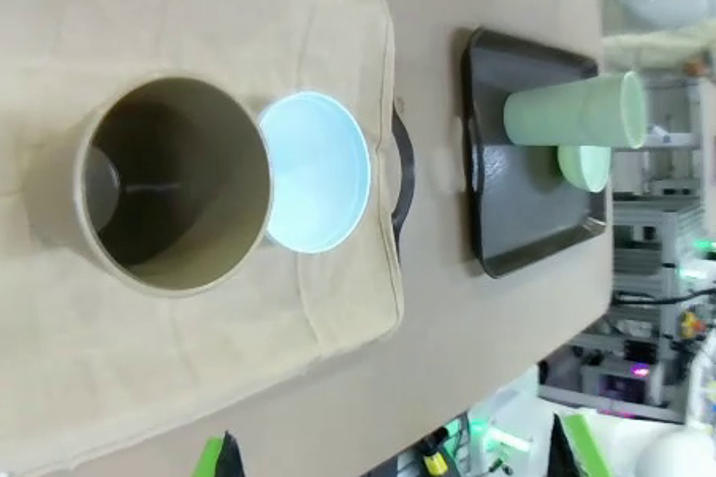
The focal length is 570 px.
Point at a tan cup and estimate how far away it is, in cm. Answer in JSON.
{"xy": [154, 189], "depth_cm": 32.4}
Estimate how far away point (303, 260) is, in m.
0.47
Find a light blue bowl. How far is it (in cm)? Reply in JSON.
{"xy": [319, 160], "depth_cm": 41.1}
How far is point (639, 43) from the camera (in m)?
2.43
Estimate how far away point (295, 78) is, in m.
0.45
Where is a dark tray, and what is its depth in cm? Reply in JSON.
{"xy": [526, 213], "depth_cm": 74.2}
